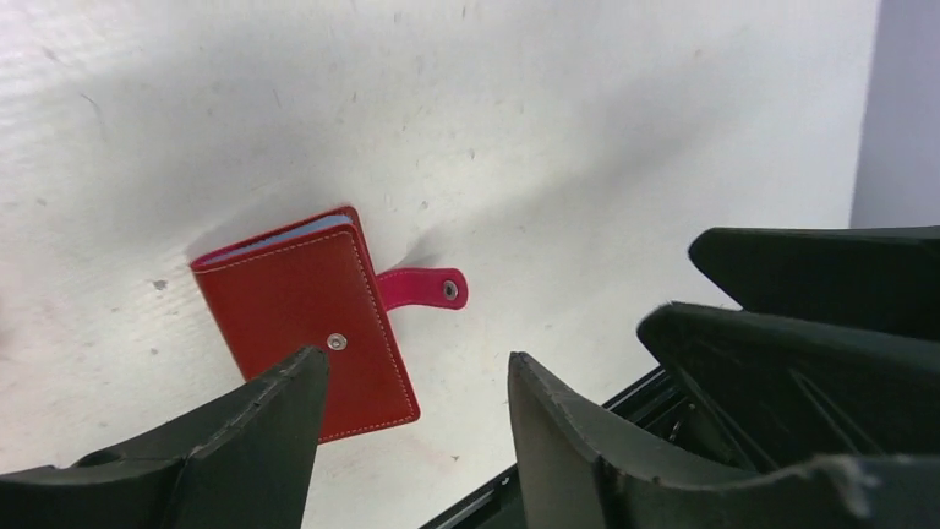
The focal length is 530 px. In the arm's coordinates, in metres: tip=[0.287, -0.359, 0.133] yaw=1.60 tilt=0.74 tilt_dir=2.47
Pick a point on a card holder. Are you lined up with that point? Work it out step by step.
Card holder: pixel (296, 294)
Spot straight below the gripper: (314, 278)
Gap right in the picture: about -0.006 m
Gap up in the picture: about -0.008 m
Picture right, in the arm's axes = (cos(yaw), sin(yaw)) = (cos(1.60), sin(1.60)) = (-0.029, 1.000)
Picture up, in the arm's axes = (-sin(yaw), cos(yaw)) = (-1.000, -0.029)
Move = gap right * picture right + gap up * picture up = -0.006 * (-0.029, 1.000) + (-0.008) * (-1.000, -0.029) = (0.008, -0.006) m
Target = tip + move = (0.287, -0.359) + (0.008, -0.006) = (0.295, -0.365) m
Distance to move = sqrt(0.008^2 + (-0.006)^2) = 0.010 m
Lined up (within 0.02 m)? 0.010 < 0.02, so yes
